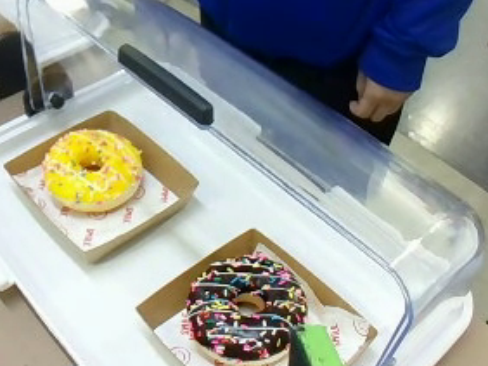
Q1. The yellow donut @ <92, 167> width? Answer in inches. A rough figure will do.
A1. 4in

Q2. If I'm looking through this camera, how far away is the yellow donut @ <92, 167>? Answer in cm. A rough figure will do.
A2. 60cm

